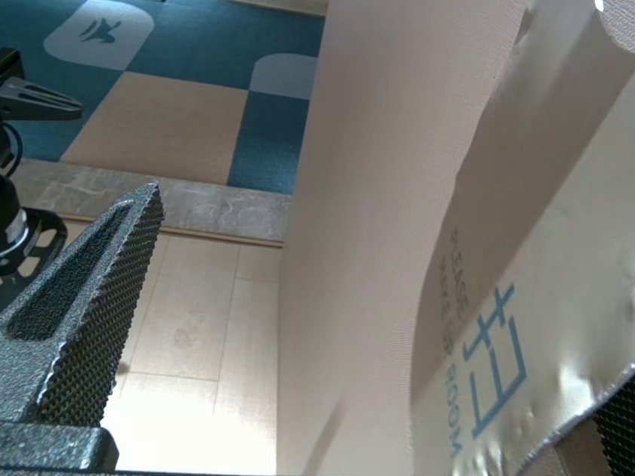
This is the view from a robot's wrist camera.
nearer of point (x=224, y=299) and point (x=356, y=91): Point (x=356, y=91).
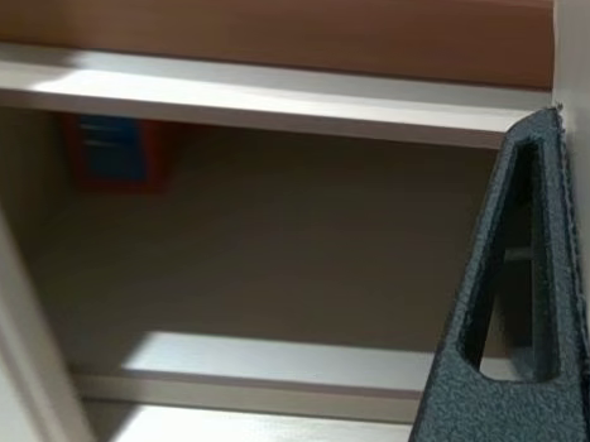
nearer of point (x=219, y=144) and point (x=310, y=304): Point (x=310, y=304).
